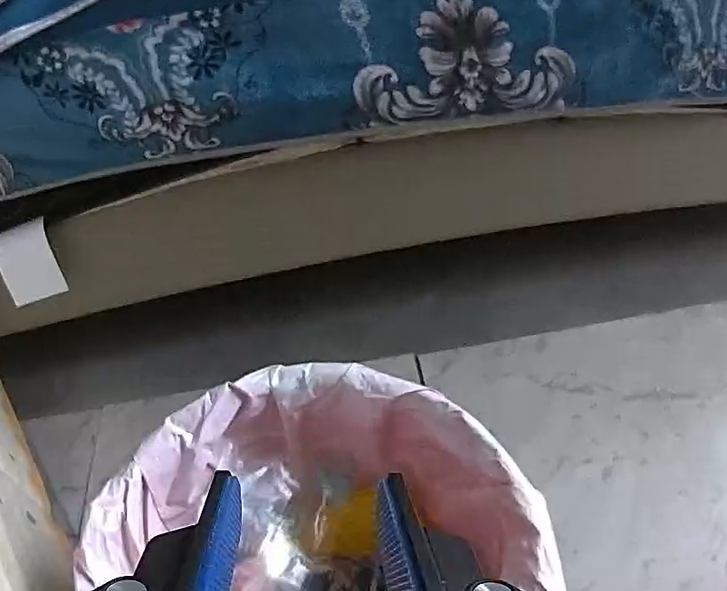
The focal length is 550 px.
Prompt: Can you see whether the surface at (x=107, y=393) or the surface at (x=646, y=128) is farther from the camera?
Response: The surface at (x=107, y=393)

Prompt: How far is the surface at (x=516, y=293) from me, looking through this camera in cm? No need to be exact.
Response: Approx. 77 cm

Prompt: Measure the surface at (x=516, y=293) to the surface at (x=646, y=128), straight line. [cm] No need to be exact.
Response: Approx. 30 cm

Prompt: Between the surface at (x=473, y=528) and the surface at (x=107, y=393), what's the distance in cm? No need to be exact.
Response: Approx. 61 cm

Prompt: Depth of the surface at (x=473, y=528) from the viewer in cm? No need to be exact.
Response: Approx. 30 cm

